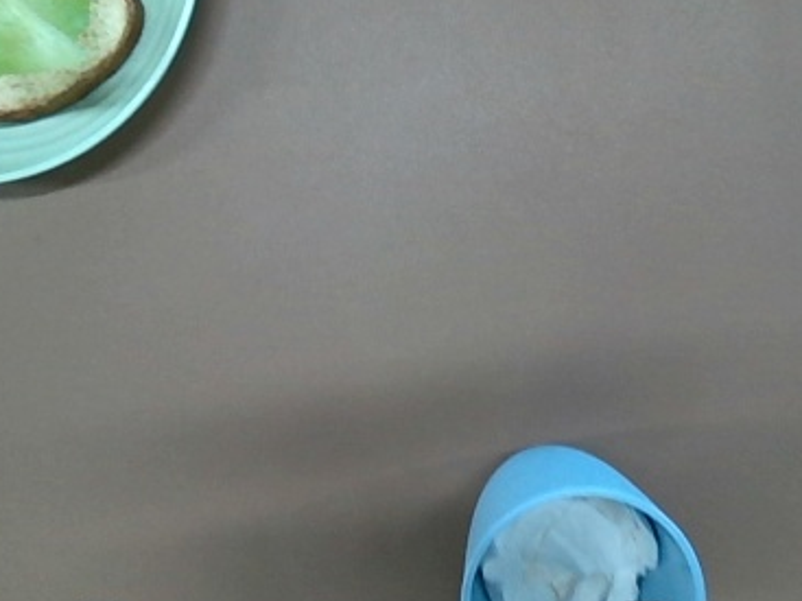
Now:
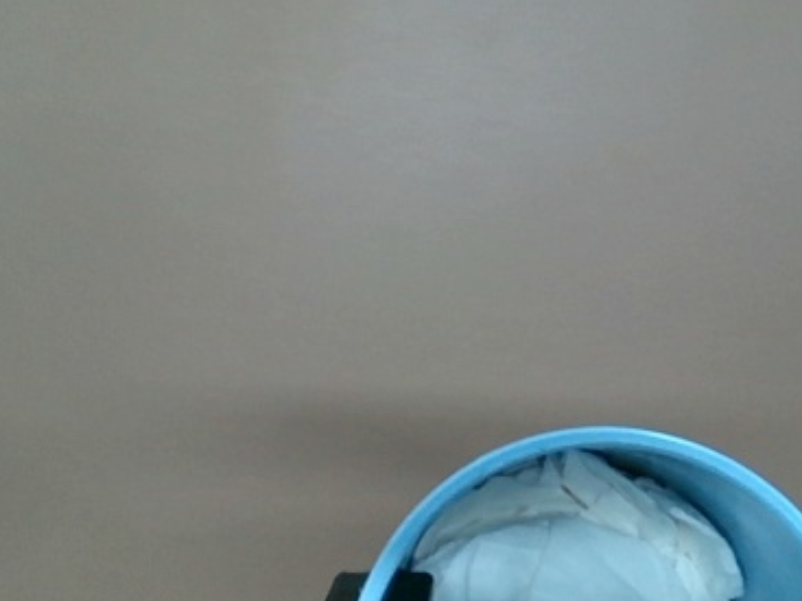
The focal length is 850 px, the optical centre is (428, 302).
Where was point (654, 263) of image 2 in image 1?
out of view
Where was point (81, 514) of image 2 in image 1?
hidden
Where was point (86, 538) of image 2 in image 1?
out of view
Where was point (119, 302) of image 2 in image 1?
[619, 326]
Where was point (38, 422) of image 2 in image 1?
hidden
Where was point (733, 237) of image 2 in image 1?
out of view
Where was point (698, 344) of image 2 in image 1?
out of view
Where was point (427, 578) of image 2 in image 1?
on the gripper
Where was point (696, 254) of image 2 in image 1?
out of view
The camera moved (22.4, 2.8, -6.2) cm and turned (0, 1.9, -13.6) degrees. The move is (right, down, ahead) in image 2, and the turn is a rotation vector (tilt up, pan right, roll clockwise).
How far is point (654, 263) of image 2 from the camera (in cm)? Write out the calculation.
In image 1: out of view, so can't triangulate
Depth ≈ 43.0 cm
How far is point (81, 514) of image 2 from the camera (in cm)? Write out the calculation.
In image 1: hidden, so can't triangulate
Depth ≈ 44.1 cm
